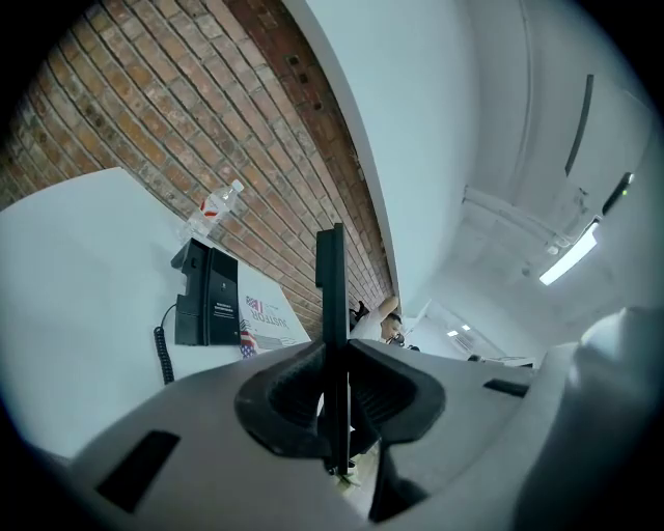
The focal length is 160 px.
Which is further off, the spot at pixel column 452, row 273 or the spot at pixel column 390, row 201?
It would be the spot at pixel column 452, row 273.
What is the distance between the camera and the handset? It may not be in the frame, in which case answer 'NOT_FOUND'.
Roughly 10.5 centimeters from the viewpoint.
